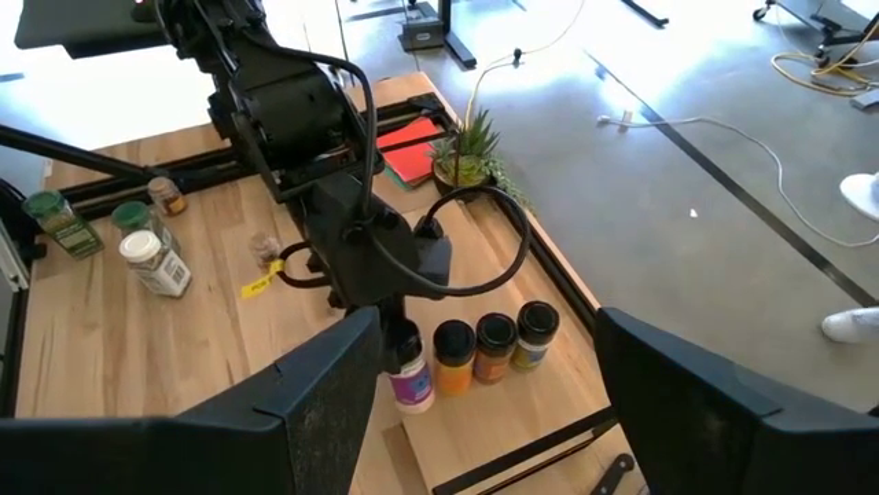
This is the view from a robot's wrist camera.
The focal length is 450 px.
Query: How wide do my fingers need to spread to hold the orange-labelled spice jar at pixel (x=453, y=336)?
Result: 3.7 centimeters
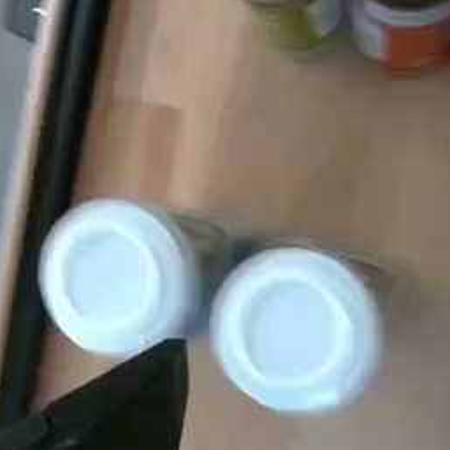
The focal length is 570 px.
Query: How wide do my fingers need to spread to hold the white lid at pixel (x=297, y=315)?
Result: 4.5 centimeters
